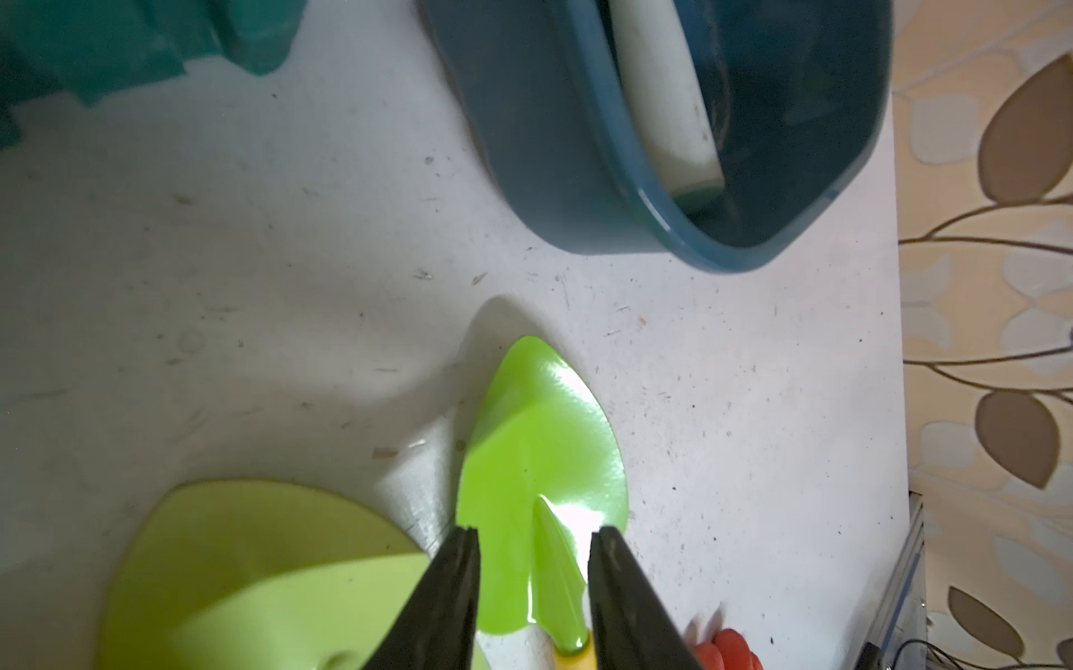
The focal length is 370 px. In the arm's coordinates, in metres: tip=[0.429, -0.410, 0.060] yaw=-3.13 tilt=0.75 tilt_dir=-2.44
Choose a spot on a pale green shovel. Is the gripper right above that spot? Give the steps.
Pale green shovel: pixel (261, 551)
Going straight down, the gripper lands at: (476, 497)
Gap right in the picture ≈ -0.057 m
Gap up in the picture ≈ 0.004 m
Picture right, in the arm's axes = (cos(yaw), sin(yaw)) = (cos(-3.13), sin(-3.13)) = (-1.000, -0.012)
Picture up, in the arm's axes = (-sin(yaw), cos(yaw)) = (0.012, -1.000)
Move = gap right × picture right + gap up × picture up = -0.057 × (-1.000, -0.012) + 0.004 × (0.012, -1.000) = (0.057, -0.003) m
Target = tip + move = (0.429, -0.410) + (0.057, -0.003) = (0.486, -0.413) m
Length of the move = √(0.057² + (-0.003)²) = 0.057 m
Lined up (within 0.02 m)? 0.057 ≥ 0.02, so no
